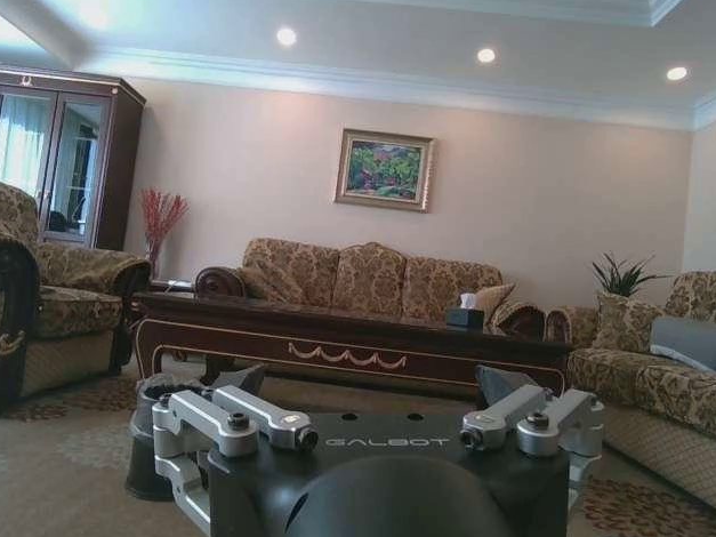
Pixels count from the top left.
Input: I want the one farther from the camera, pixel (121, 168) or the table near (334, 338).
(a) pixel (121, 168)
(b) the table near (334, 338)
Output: a
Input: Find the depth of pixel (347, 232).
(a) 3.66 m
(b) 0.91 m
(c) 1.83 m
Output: a
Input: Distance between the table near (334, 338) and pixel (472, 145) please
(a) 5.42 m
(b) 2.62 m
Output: b
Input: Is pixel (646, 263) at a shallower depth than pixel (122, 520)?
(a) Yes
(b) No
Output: b
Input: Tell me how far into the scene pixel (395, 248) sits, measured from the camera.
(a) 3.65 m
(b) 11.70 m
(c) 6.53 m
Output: a
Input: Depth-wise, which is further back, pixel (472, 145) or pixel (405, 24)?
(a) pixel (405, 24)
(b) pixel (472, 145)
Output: b
